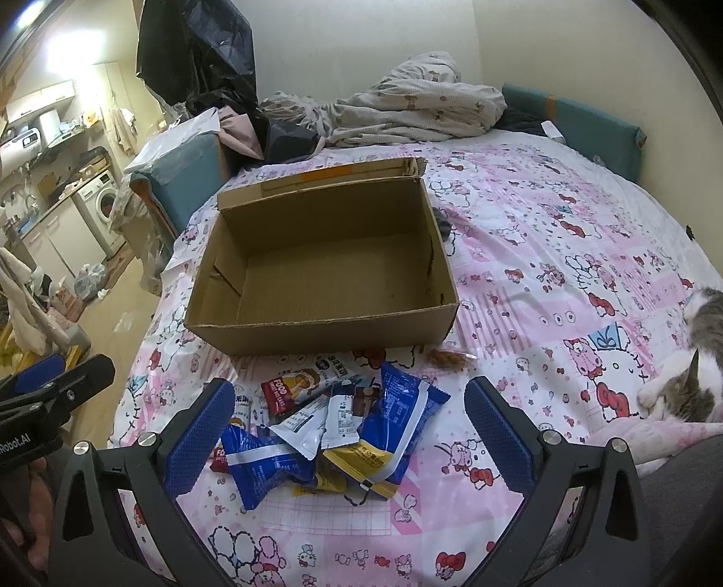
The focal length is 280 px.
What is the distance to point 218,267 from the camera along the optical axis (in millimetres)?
346

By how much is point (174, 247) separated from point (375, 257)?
0.518 meters

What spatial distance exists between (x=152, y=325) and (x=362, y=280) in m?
0.405

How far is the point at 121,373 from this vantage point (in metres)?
0.963

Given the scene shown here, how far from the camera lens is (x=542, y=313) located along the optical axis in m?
0.292

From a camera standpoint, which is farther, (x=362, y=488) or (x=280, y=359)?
(x=280, y=359)

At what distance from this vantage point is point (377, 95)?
895 millimetres

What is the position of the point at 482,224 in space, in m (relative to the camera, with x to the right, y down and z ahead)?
(0.232, -0.134, 0.437)

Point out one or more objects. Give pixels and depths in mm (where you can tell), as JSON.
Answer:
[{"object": "bedsheet", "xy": [542, 253], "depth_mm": 362}, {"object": "blue packet", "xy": [397, 420], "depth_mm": 213}, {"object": "cat", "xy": [687, 384]}, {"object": "box", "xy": [325, 329], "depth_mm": 262}]

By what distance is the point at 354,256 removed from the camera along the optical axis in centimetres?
40.1

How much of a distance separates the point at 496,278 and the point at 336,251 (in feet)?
0.772

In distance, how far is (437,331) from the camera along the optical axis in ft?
0.935

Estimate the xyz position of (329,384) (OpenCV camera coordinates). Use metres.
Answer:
(-0.022, 0.088, 0.286)

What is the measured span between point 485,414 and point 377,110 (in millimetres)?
1142

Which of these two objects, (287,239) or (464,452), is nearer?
(464,452)

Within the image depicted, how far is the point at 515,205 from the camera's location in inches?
18.66

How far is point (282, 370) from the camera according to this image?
1.048ft
